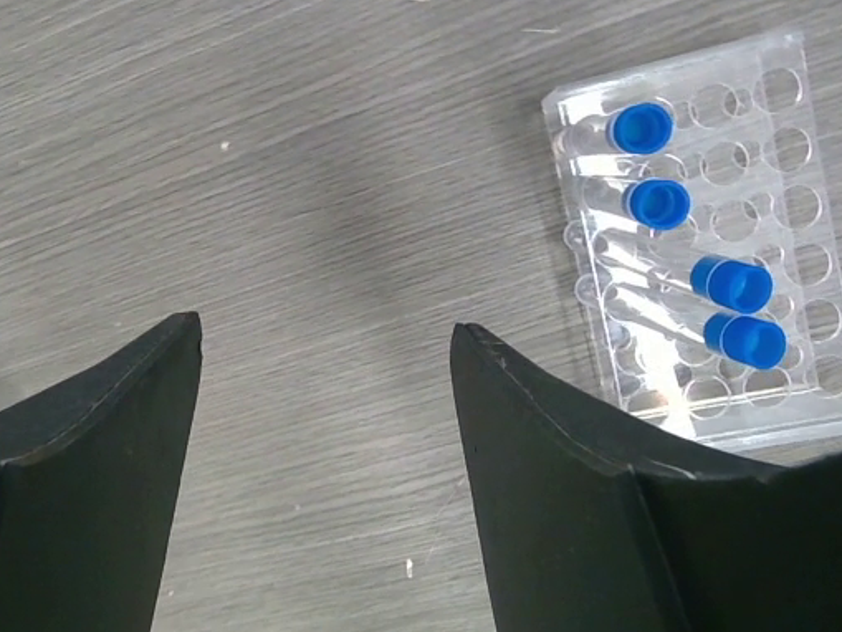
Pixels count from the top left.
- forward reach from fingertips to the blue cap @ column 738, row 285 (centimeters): 1.9
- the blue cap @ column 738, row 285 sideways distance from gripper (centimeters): right by 10.6
